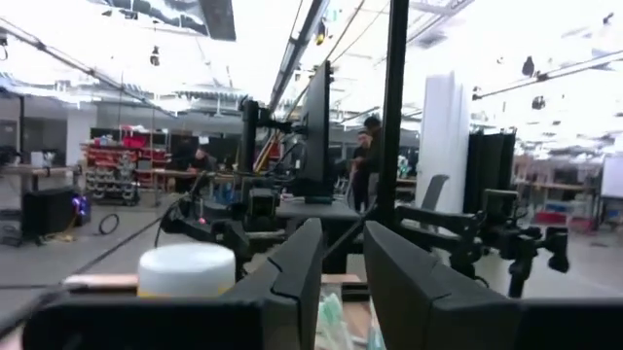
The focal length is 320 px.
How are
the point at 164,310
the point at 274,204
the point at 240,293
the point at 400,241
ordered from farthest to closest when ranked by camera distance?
1. the point at 274,204
2. the point at 400,241
3. the point at 240,293
4. the point at 164,310

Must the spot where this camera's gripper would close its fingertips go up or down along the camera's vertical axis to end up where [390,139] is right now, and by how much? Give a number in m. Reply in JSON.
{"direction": "up", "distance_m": 0.114}

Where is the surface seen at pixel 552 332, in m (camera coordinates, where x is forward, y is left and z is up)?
(0.036, -0.027, -0.018)

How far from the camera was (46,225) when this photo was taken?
382.3 cm

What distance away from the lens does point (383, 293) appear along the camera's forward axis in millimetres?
85

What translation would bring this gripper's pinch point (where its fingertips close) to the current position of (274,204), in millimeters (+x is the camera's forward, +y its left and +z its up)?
(518, 88, -33)

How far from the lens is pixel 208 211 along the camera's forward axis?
0.78m

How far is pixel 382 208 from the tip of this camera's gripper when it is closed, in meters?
0.69

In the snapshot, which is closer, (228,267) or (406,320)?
(406,320)

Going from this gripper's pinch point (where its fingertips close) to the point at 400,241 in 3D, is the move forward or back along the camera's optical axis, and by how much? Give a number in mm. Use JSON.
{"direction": "back", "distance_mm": 22}

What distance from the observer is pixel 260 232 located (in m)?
0.60

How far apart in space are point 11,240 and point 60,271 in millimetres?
1336

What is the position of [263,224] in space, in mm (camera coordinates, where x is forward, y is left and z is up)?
(609, 98, -89)

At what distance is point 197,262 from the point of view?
347mm

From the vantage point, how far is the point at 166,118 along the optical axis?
5090 millimetres

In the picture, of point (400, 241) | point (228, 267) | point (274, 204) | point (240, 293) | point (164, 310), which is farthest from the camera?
point (274, 204)

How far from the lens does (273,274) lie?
0.07m

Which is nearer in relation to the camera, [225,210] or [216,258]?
[216,258]

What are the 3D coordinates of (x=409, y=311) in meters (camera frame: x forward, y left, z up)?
(0.068, -0.021, -0.029)

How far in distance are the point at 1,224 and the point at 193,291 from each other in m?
5.07

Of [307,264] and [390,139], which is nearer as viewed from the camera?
[307,264]

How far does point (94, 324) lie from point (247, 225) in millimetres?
585

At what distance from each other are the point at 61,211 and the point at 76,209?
220mm

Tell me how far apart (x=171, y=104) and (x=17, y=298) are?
340.0 cm

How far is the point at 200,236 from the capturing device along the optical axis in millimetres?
784

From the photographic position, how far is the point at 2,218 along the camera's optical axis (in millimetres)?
3877

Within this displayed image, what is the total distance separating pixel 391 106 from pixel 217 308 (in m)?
0.78
